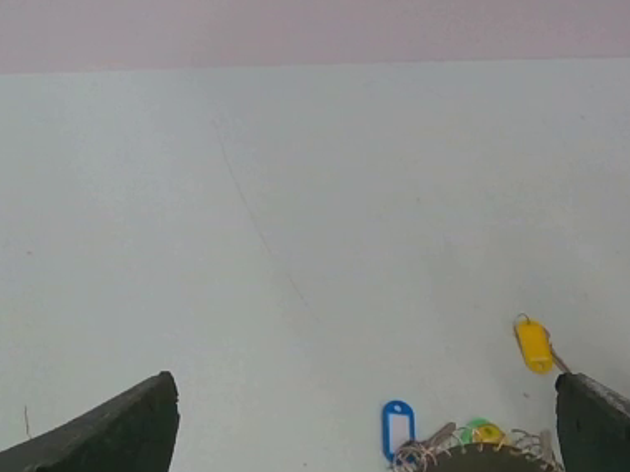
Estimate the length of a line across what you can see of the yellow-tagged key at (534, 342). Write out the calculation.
True size ≈ 4.6 cm
Edges: (526, 317), (544, 371)
Size in pixels = √((544 − 526)² + (371 − 317)²) = 57 px
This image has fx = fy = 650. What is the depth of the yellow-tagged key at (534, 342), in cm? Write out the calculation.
Distance = focal length × true size / size in pixels = 650 × 4.6 / 57 = 52.5 cm
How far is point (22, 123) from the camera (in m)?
0.551
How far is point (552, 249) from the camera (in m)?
0.595
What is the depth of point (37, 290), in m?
0.444
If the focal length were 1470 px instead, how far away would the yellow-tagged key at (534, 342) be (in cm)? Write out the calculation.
Distance = focal length × true size / size in pixels = 1470 × 4.6 / 57 = 118.6 cm
